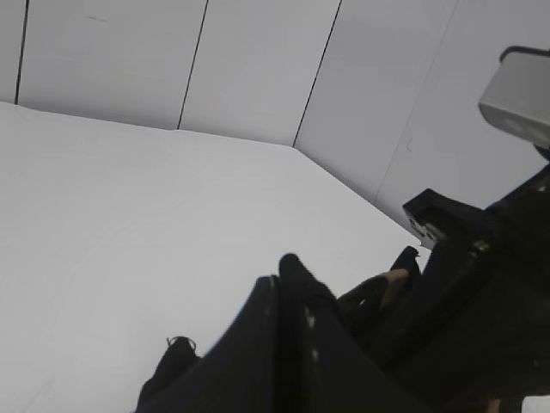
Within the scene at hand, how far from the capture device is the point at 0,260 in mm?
383

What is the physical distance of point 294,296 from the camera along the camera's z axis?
3.99 inches

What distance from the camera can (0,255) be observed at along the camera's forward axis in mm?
389

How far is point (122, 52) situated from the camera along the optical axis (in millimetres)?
732

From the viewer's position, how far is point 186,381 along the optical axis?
69 mm

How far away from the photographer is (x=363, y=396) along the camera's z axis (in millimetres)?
66

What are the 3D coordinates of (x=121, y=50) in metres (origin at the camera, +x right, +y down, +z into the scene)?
(-0.268, -0.248, 0.731)

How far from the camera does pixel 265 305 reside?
9.7 cm

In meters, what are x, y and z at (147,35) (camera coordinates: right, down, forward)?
(-0.226, -0.276, 0.738)

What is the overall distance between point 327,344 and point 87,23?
75.6cm

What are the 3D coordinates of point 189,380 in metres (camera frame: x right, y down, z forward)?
(-0.014, 0.030, 0.070)

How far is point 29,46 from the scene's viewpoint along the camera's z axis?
2.213 ft

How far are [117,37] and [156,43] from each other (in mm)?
65

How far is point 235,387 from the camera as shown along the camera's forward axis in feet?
0.219
